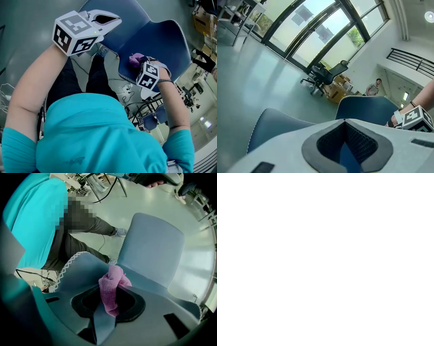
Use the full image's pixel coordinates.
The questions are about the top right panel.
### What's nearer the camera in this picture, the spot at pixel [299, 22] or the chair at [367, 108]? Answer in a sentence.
When the spot at pixel [299, 22] and the chair at [367, 108] are compared by distance to the camera, the closer is the chair at [367, 108].

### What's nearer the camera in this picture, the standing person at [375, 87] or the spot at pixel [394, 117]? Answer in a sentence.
When the standing person at [375, 87] and the spot at pixel [394, 117] are compared by distance to the camera, the closer is the spot at pixel [394, 117].

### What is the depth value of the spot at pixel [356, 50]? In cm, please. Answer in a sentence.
The estimated depth of the spot at pixel [356, 50] from the camera is 263.4 cm.

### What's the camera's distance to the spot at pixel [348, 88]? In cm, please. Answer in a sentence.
The camera sees the spot at pixel [348, 88] at a depth of 237.5 cm.

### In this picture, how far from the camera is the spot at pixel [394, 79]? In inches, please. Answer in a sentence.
The camera sees the spot at pixel [394, 79] at a depth of 113.3 in.

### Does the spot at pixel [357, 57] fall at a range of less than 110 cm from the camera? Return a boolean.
False

